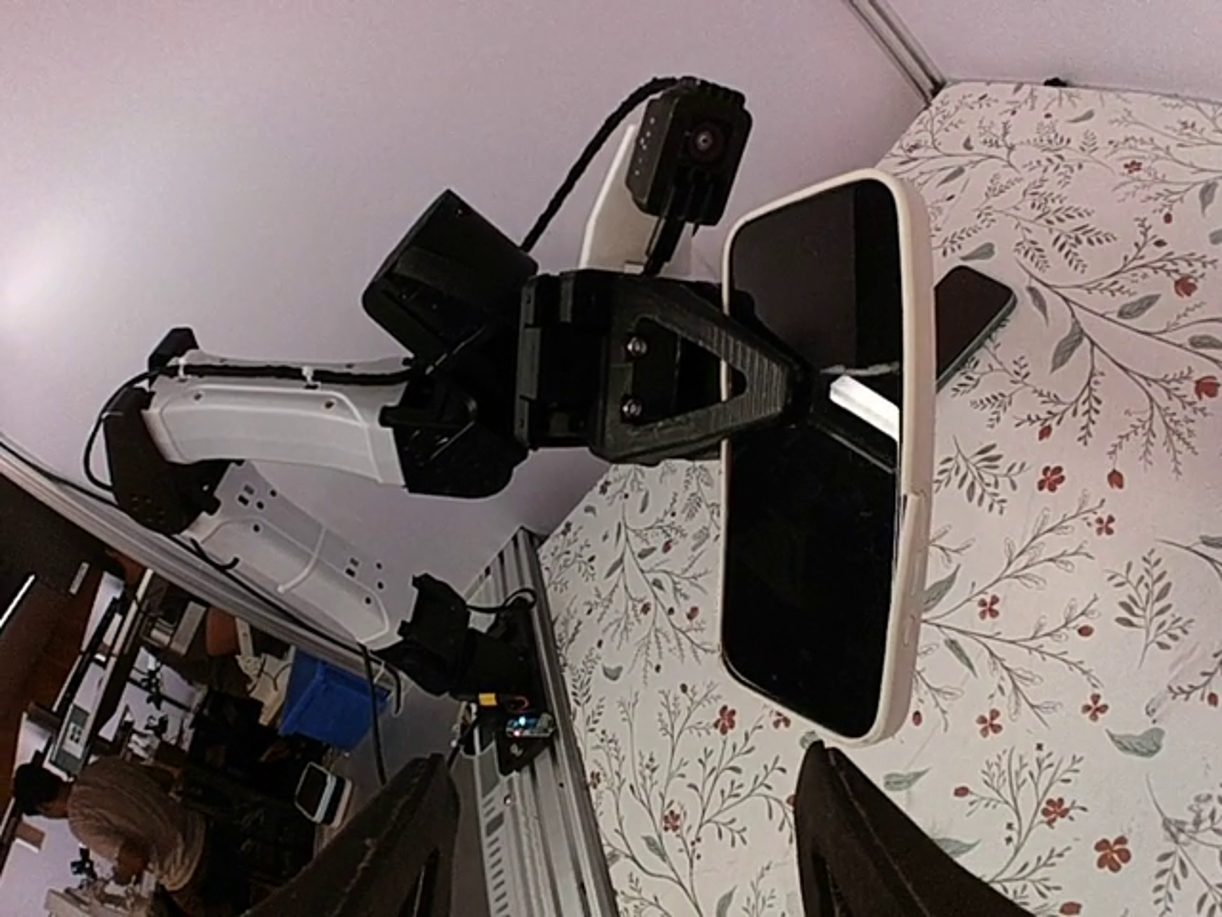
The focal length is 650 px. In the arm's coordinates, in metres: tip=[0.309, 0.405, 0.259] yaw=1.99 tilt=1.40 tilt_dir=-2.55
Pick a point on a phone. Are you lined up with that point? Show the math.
Phone: at (821, 459)
Going straight down, the gripper lands at: (1035, 875)
Offset right in the picture ≈ 0.032 m (measured in the arm's xy plane; from this camera angle, the point appears left of the landing spot)
Offset up in the picture ≈ 0.089 m
Picture right, in the arm's axes = (cos(yaw), sin(yaw)) = (cos(1.99), sin(1.99)) = (-0.407, 0.913)
Picture up, in the arm's axes = (-sin(yaw), cos(yaw)) = (-0.913, -0.407)
Move = offset right × picture right + offset up × picture up = 0.032 × (-0.407, 0.913) + 0.089 × (-0.913, -0.407) = (-0.094, -0.007) m
Goal = tip + move = (0.309, 0.405) + (-0.094, -0.007) = (0.215, 0.398) m
Distance to move = √((-0.094)² + (-0.007)²) = 0.094 m
Lined up (within 0.02 m)? 0.094 ≥ 0.02, so no
